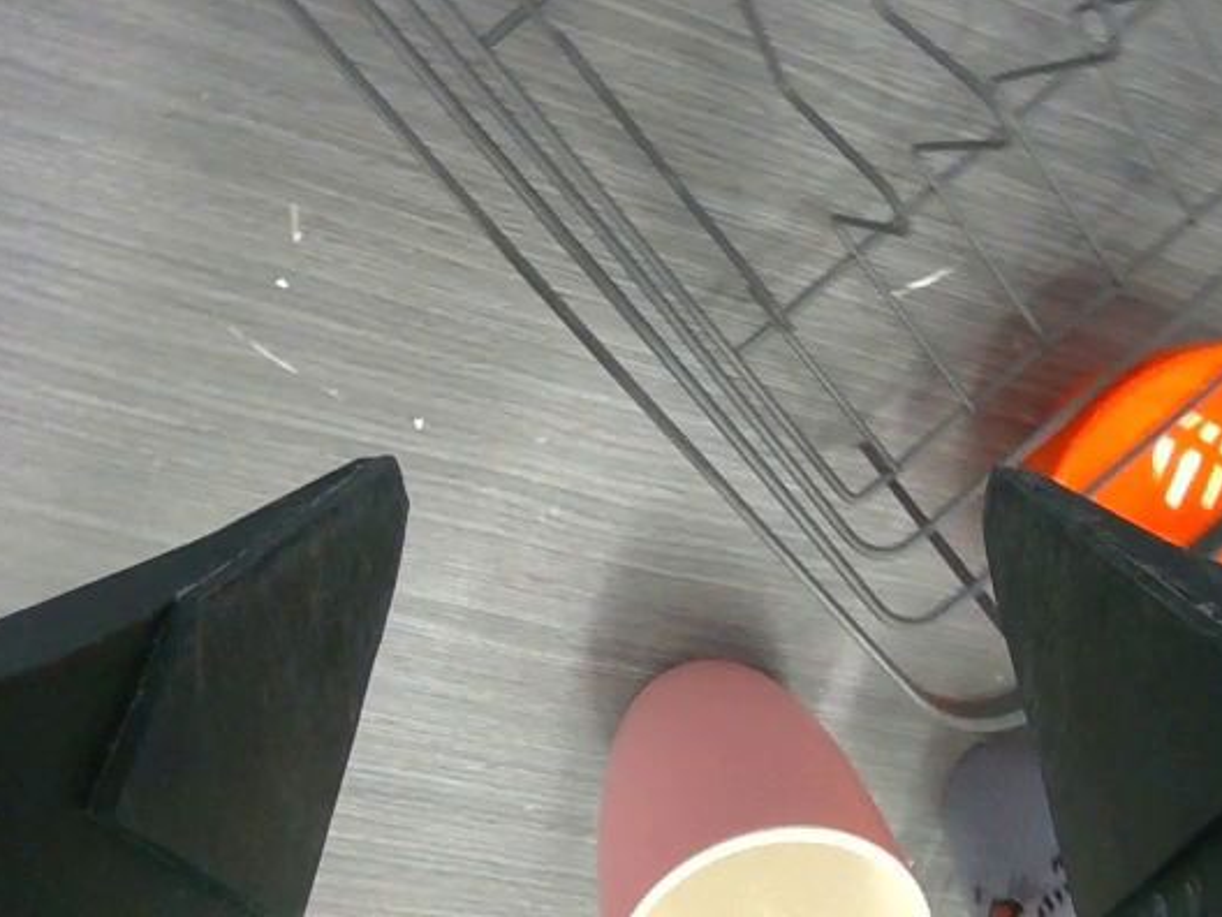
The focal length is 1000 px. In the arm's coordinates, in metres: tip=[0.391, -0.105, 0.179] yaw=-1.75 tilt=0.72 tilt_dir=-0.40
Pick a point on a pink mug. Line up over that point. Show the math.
Pink mug: at (746, 830)
Spot straight below the gripper: (592, 336)
Error right in the picture ≈ 0.027 m
Error up in the picture ≈ -0.107 m
Picture right, in the arm's axes = (cos(yaw), sin(yaw)) = (cos(-1.75), sin(-1.75)) = (-0.178, -0.984)
Picture up, in the arm's axes = (-sin(yaw), cos(yaw)) = (0.984, -0.178)
Move = error right × picture right + error up × picture up = 0.027 × (-0.178, -0.984) + (-0.107) × (0.984, -0.178) = (-0.110, -0.008) m
Goal = tip + move = (0.391, -0.105) + (-0.110, -0.008) = (0.281, -0.113) m
Length of the move = √((-0.110)² + (-0.008)²) = 0.110 m
Already lined up (within 0.02 m)? 0.110 ≥ 0.02, so no
